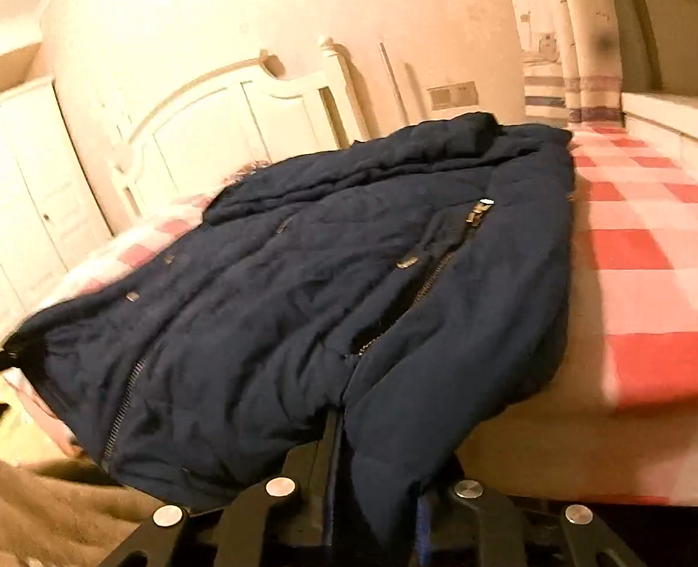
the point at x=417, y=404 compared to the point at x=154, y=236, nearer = point at x=417, y=404
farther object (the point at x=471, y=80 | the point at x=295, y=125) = point at x=295, y=125
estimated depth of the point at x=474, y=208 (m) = 0.223
